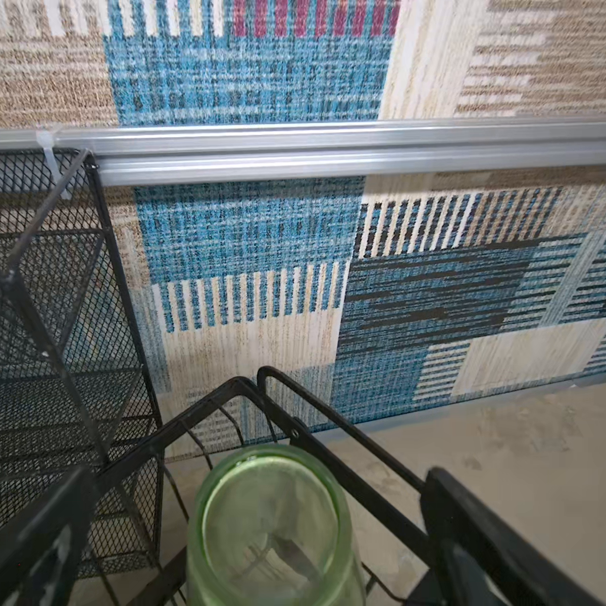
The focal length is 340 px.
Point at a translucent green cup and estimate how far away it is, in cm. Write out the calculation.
Location: (269, 528)
Edges: (188, 525), (351, 525)
Size in pixels = 351 - 188 = 163 px
Real size ≈ 6.1 cm
Depth = focal length * real size / size in pixels = 340 * 6.1 / 163 = 12.7 cm
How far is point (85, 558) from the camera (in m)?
0.279
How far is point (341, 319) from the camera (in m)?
0.408
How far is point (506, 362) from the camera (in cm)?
51.7
